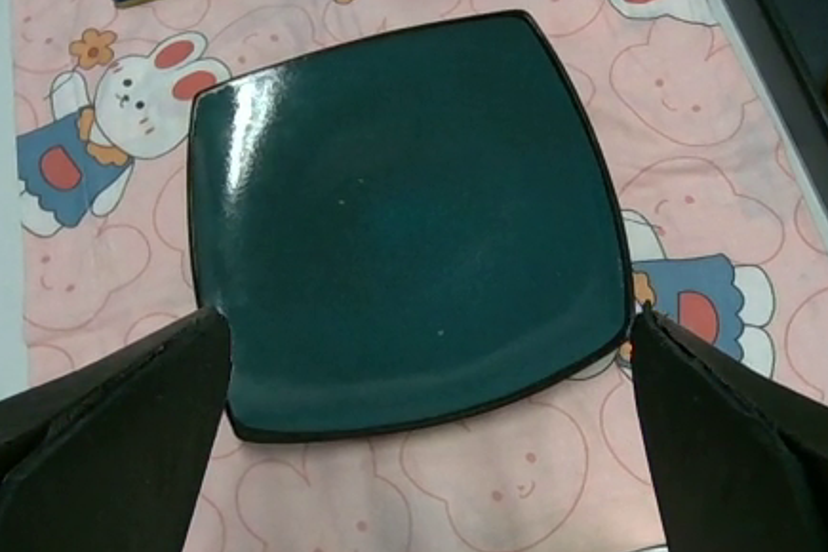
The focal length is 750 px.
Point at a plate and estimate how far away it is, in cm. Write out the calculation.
Pixel: (406, 216)
Endpoints: (195, 282), (610, 179)
Apparent span = sqrt((610 - 195)**2 + (282 - 179)**2) = 428 px
Physical span ~ 18.7 cm
Distance = focal length * physical span / apparent span = 750 * 18.7 / 428 = 32.8 cm
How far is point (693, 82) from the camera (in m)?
0.36
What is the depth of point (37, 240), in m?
0.36
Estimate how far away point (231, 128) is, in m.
0.35
